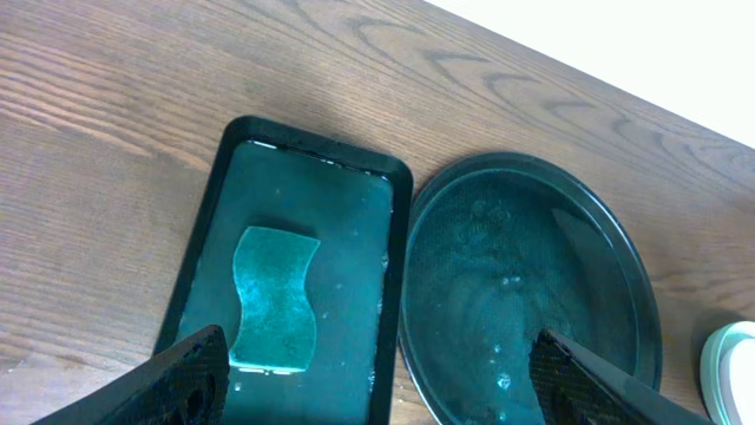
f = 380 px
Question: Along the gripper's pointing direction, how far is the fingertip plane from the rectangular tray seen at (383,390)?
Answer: ~16.5 centimeters

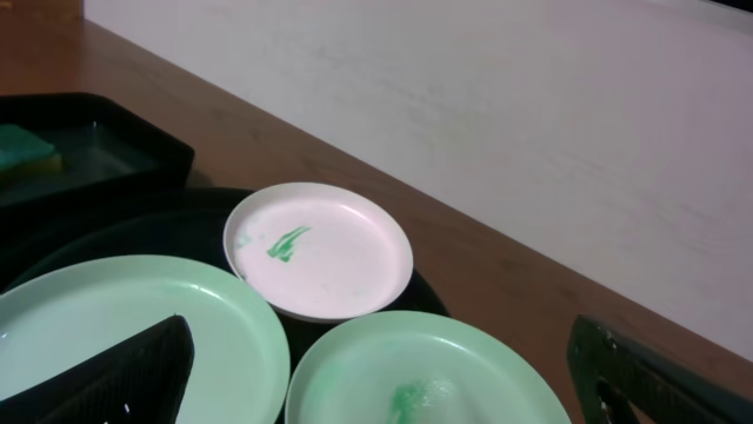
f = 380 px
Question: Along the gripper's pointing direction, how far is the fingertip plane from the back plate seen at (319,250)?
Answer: ~26.1 centimeters

